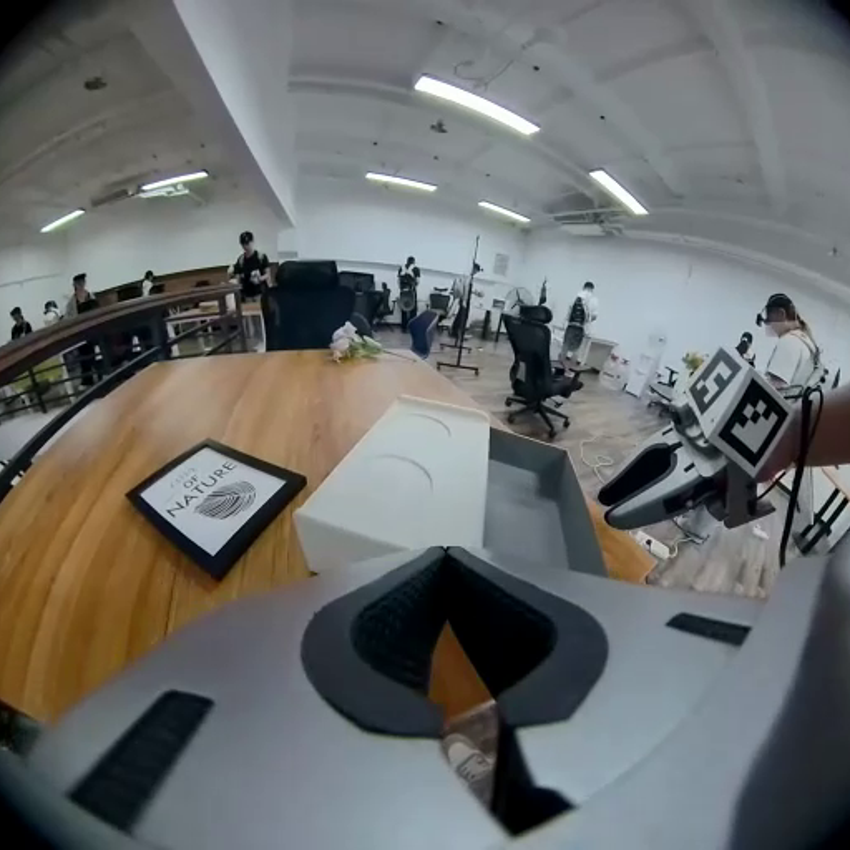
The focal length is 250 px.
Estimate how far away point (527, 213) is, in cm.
416.0
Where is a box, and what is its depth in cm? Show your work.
Position in the image: (399, 480)
Opposite edges: (315, 491), (486, 465)
Apparent span = √((486 - 315)² + (491 - 465)²) = 173 px
Real span ≈ 16.9 cm
Depth = focal length × real span / apparent span = 250 × 16.9 / 173 = 24.4 cm
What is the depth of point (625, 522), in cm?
20.6
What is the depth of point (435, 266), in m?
4.78
